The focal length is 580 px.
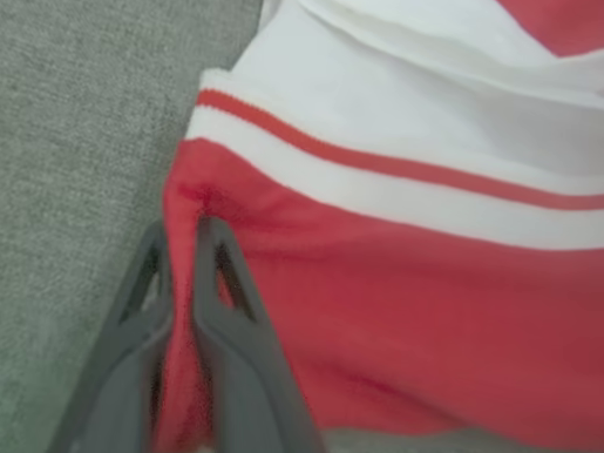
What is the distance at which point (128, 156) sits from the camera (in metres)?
0.116

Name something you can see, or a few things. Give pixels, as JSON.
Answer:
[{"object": "jersey", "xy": [538, 338]}]

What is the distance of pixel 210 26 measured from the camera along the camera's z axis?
0.456ft

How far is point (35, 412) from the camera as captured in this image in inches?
3.63

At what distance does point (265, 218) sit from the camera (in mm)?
116

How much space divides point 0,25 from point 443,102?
0.115 m

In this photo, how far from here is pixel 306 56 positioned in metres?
0.145

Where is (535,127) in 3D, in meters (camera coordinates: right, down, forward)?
(0.063, -0.027, 0.172)

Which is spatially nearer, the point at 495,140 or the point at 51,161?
the point at 51,161

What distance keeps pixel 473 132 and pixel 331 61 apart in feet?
0.147

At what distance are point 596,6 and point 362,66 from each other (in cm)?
11.3

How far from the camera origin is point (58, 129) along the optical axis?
0.110m

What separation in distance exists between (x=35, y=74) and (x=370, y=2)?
90 millimetres

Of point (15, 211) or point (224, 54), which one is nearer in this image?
point (15, 211)

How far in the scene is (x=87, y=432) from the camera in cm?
6.2

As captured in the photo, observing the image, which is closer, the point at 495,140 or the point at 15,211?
the point at 15,211

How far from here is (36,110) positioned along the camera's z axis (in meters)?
0.110

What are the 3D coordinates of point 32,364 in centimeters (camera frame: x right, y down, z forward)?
(-4.7, 2.5, 9.4)
